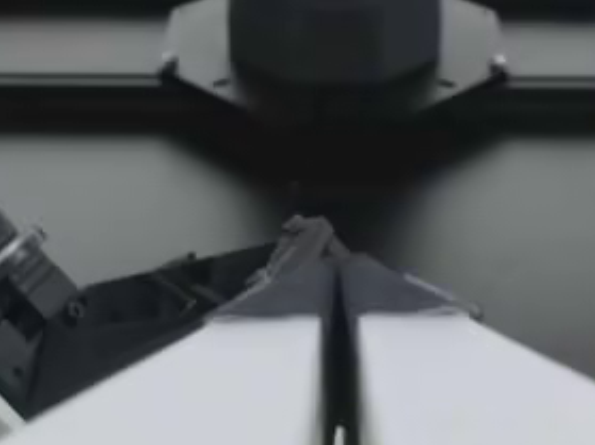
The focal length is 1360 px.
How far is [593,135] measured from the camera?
75.1cm

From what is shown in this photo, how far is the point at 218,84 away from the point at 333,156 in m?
0.08

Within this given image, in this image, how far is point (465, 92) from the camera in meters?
0.75

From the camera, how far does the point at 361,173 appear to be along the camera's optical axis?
719mm

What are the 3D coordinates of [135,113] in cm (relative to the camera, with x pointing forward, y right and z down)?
(78.1, -9.2, -6.2)

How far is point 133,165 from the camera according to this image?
0.73m

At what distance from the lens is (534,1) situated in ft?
2.96

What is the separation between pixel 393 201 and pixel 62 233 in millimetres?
166

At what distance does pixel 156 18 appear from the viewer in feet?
2.94

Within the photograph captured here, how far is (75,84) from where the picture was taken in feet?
2.56

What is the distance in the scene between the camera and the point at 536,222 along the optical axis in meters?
0.68

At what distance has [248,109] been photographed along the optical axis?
29.04 inches

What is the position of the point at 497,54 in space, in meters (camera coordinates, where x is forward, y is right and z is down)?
(0.787, 0.116, -0.098)

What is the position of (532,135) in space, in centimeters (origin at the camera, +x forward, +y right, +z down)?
(75.2, 13.0, -4.9)
